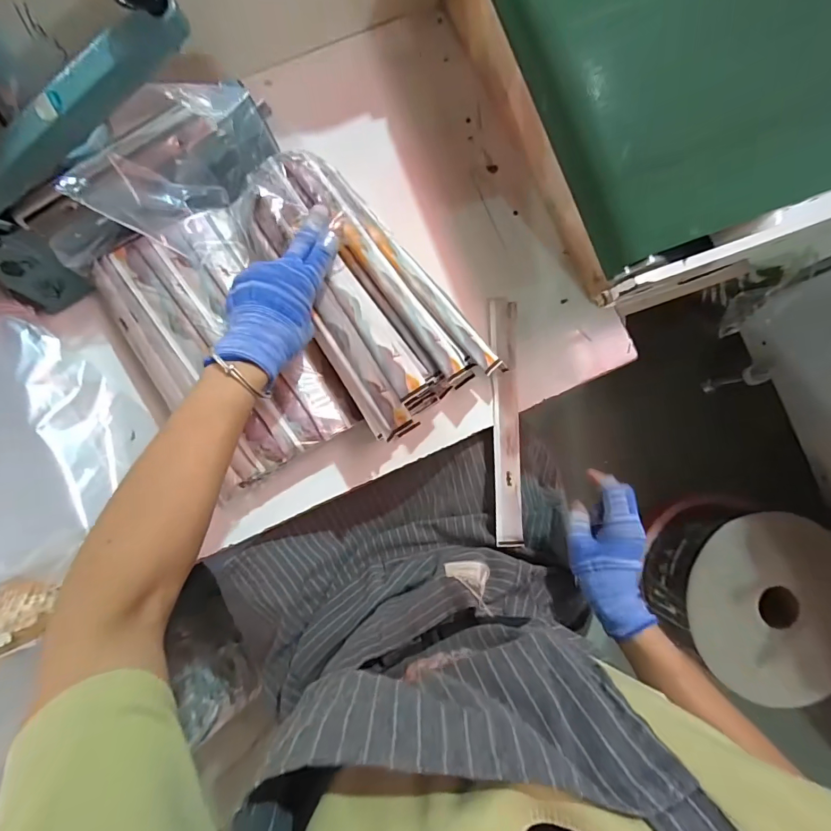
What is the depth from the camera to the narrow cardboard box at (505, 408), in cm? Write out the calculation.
Opposite edges: (502, 298), (510, 548)
Physical size parallel to the image plane: about 28.1 cm
Apparent size = sqrt((510 - 502)^2 + (548 - 298)^2) = 250 px
Focal length: about 420 px
Distance = focal length * physical size / apparent size = 420 * 28.1 / 250 = 47.2 cm
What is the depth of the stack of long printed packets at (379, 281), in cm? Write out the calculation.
Opposite edges: (270, 156), (438, 400)
Physical size parallel to the image plane: about 31.0 cm
Apparent size = sqrt((438 - 270)^2 + (400 - 156)^2) = 296 px
Distance = focal length * physical size / apparent size = 420 * 31.0 / 296 = 44.0 cm
